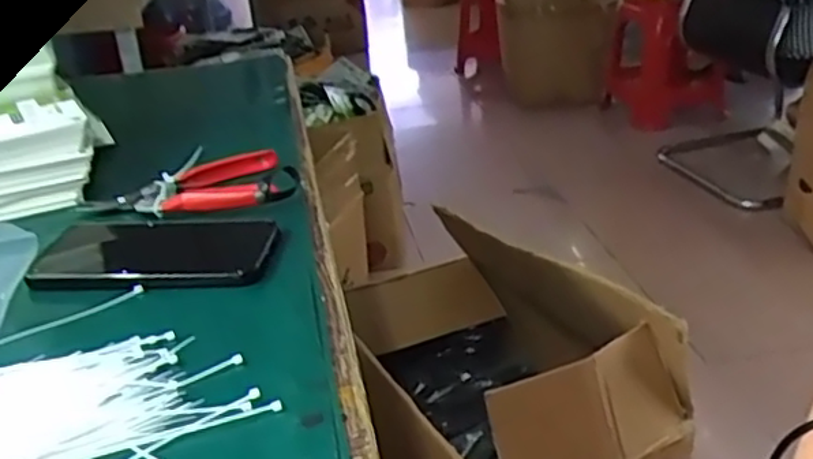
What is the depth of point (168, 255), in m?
0.523
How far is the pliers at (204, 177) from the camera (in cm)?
60.9
